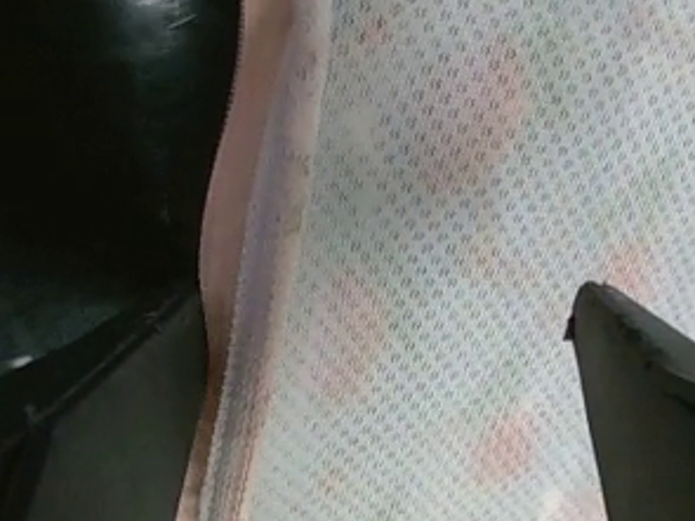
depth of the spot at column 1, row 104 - 125 millimetres.
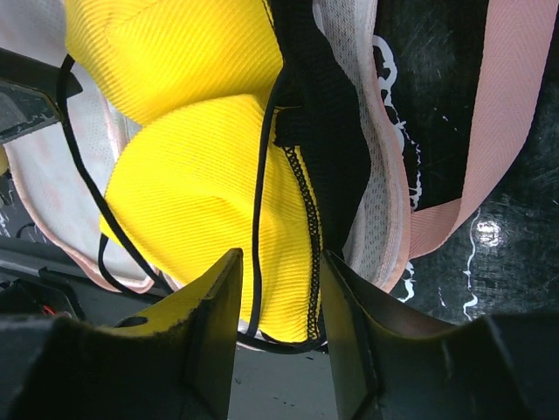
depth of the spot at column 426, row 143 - 146 millimetres.
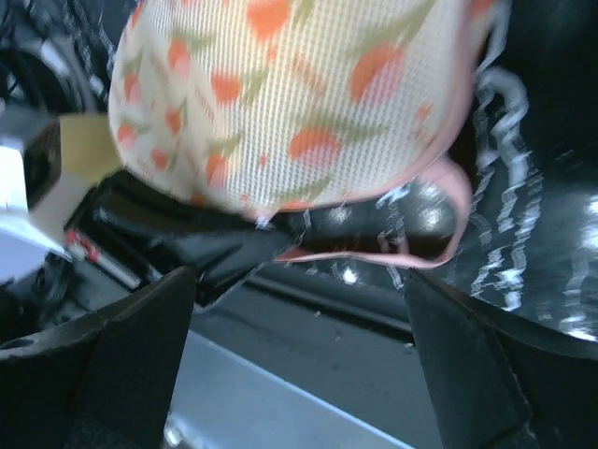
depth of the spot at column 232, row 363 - 487 millimetres.
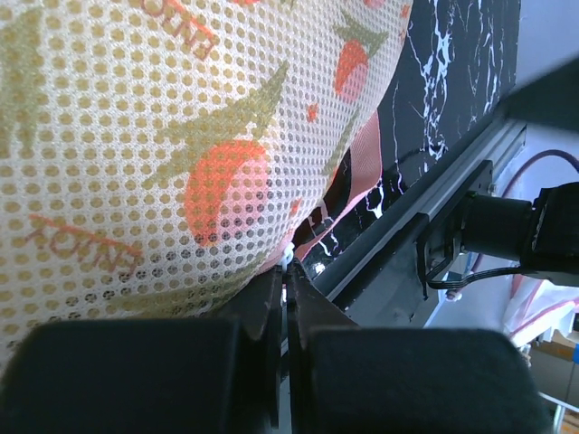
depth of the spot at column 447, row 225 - 354 millimetres.
